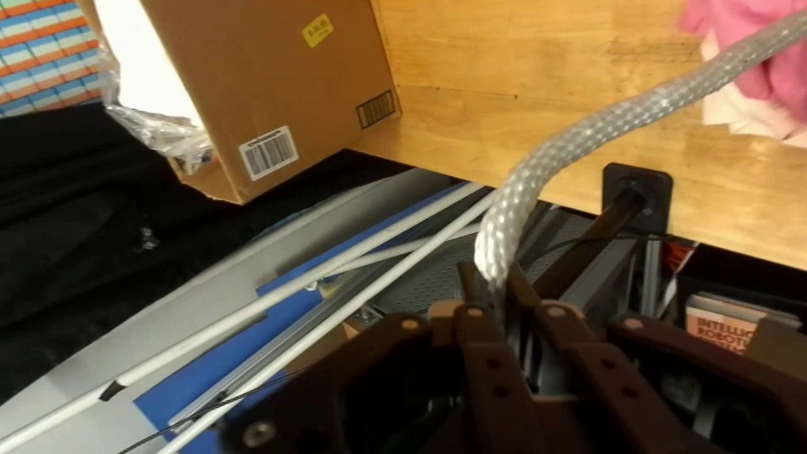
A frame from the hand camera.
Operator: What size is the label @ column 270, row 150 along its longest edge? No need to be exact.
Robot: 7 cm.
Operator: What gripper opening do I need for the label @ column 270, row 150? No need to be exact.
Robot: 5 cm.
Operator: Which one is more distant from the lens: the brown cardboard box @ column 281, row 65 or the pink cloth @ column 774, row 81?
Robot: The brown cardboard box.
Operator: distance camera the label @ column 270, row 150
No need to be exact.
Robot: 62 cm.
